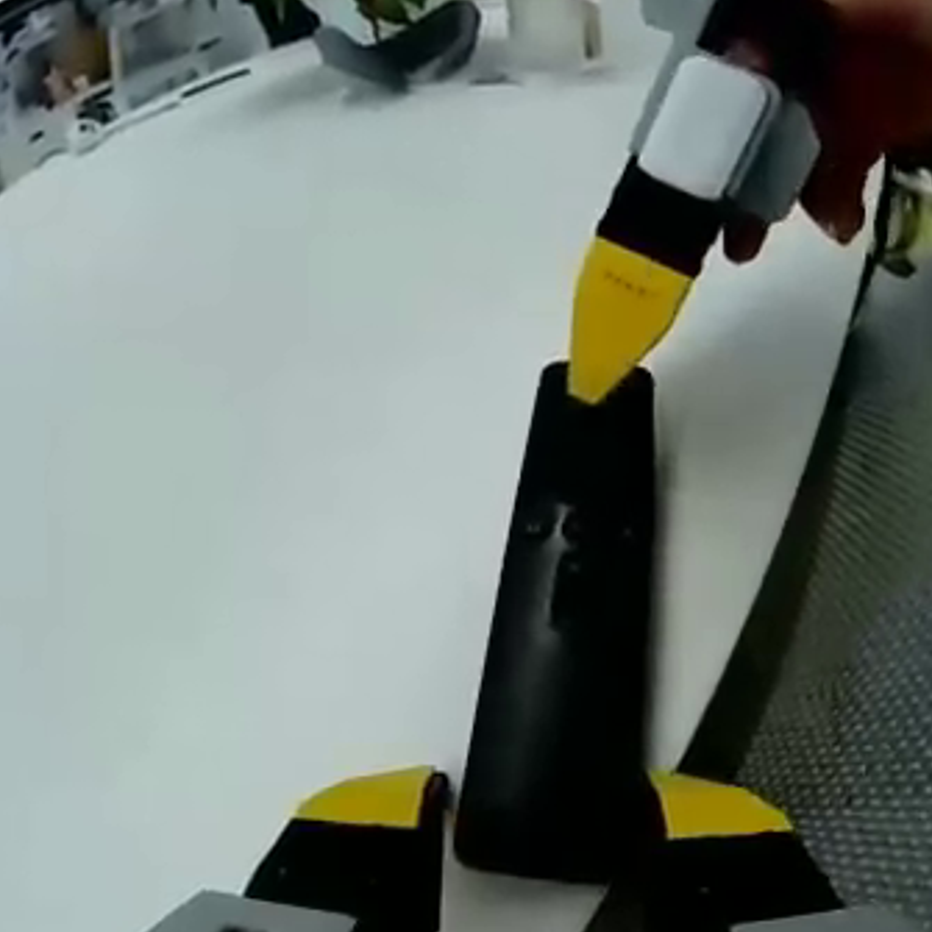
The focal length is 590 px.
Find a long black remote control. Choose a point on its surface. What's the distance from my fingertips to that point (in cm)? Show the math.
Where the fingertips would meet: at (536, 705), depth: about 12.4 cm
Long black remote control: at (552, 808), depth: about 11.0 cm
Forward = object depth - fingertip depth = 11.0 - 12.4 = -1.4 cm
Right of the fingertips: about 0.4 cm
Down from the fingertips: about 1.9 cm
Distance = sqrt(forward^2 + right^2 + down^2) = sqrt((-1.4)^2 + 0.4^2 + 1.9^2) = 2.4 cm
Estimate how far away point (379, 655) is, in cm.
14.8
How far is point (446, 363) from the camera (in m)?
0.219
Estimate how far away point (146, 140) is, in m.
0.503
